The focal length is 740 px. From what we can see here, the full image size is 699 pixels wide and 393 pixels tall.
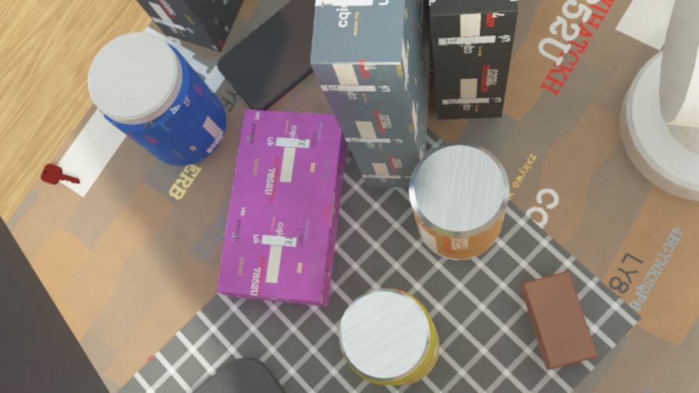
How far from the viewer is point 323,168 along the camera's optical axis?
0.64 metres

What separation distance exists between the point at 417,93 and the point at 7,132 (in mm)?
1343

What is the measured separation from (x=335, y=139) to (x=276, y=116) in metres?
0.06

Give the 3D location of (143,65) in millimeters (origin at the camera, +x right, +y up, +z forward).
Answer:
(-166, 105, 591)

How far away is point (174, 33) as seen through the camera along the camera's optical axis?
0.72 metres

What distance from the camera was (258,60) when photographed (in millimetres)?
709

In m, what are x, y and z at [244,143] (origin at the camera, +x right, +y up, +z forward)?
(-0.094, 0.048, 0.661)

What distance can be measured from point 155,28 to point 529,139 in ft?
1.26

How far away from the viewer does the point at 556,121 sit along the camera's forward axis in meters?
0.66

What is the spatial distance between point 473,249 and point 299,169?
167mm

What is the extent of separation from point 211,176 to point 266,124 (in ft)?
0.26

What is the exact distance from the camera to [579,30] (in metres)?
0.68

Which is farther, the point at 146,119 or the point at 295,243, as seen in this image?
the point at 295,243

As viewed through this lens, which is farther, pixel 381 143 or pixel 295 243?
pixel 295 243

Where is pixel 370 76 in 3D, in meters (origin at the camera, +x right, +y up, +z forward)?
(0.012, 0.069, 0.424)

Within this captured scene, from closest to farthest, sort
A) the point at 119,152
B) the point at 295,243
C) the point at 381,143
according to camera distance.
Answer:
the point at 381,143 → the point at 295,243 → the point at 119,152

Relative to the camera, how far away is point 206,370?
0.65 metres

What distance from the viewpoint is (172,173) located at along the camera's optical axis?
0.70 meters

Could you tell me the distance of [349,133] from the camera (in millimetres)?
527

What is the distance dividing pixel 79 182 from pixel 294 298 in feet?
0.83

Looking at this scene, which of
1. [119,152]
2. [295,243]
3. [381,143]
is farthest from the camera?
[119,152]

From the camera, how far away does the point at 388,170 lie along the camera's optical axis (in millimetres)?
612
